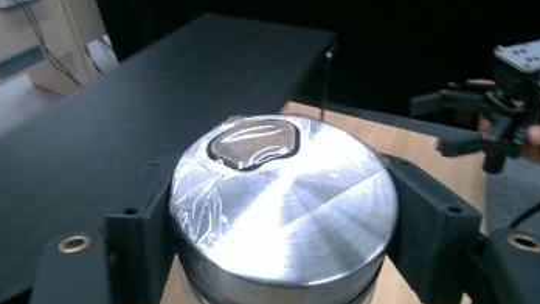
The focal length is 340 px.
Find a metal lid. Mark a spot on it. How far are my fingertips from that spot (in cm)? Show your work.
Where the fingertips would meet: at (269, 179), depth ~ 11.4 cm
Metal lid: at (283, 200), depth ~ 8.0 cm
Ahead = object depth - fingertip depth = 8.0 - 11.4 = -3.4 cm
Right of the fingertips ~ 0.1 cm
Down from the fingertips ~ 0.3 cm
Distance = sqrt(ahead**2 + right**2 + down**2) = sqrt((-3.4)**2 + 0.1**2 + 0.3**2) = 3.4 cm
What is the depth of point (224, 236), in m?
0.073
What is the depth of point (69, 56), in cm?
177.4
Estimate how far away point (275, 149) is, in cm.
9.2
